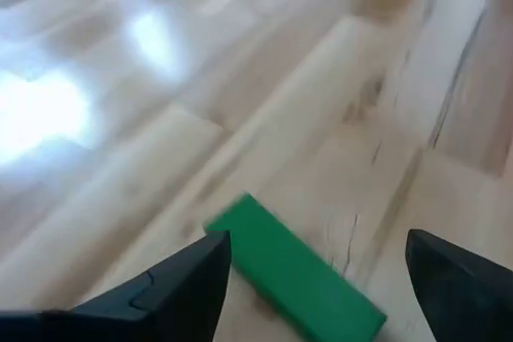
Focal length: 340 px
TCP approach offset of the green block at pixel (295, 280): 0.8 centimetres
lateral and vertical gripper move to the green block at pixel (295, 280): 0.9 centimetres left, 1.9 centimetres down
